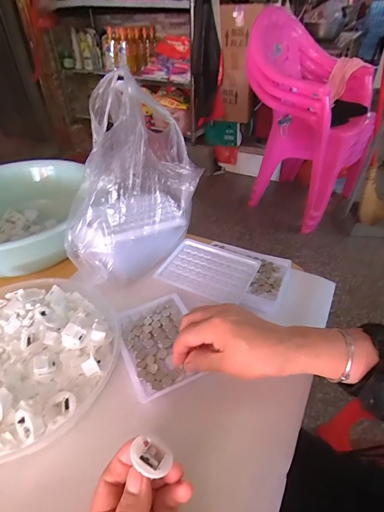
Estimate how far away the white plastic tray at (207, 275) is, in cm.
46.2
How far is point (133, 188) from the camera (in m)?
0.373
